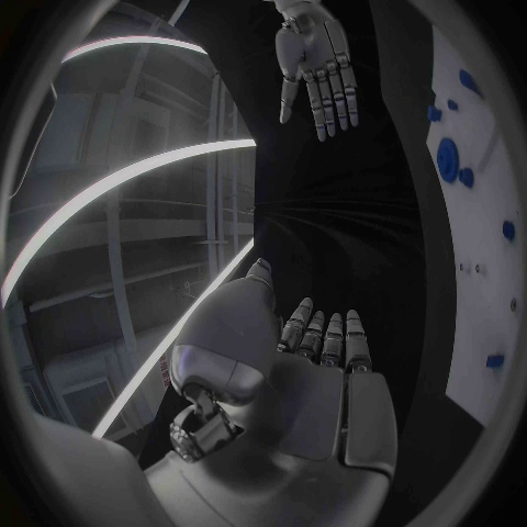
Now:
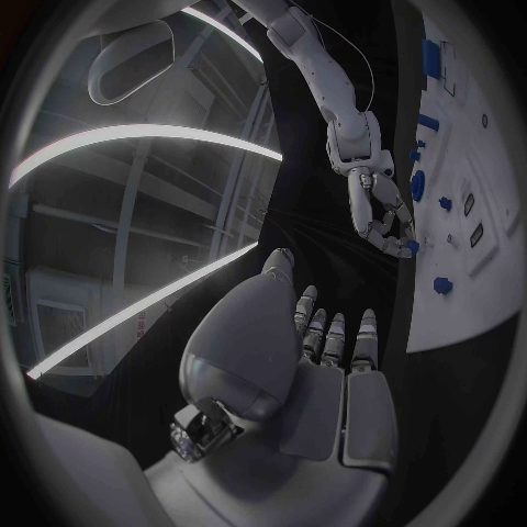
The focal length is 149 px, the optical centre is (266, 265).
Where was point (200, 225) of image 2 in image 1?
[192, 244]
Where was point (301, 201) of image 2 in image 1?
[287, 183]
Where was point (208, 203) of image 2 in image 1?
[193, 220]
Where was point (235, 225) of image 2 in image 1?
[227, 229]
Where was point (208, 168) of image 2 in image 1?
[183, 185]
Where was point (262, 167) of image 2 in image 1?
[239, 159]
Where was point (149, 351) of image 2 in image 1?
[178, 406]
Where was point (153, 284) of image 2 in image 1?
[164, 322]
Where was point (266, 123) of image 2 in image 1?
[230, 113]
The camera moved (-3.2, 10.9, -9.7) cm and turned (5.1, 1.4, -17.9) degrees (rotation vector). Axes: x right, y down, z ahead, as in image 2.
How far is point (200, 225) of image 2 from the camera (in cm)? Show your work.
Match in image 1: (192, 244)
Lens distortion: too large to triangulate
Estimated depth: about 229.4 cm
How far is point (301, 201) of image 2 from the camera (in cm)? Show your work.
Match in image 1: (287, 183)
Lens distortion: too large to triangulate
Estimated depth: about 134.2 cm
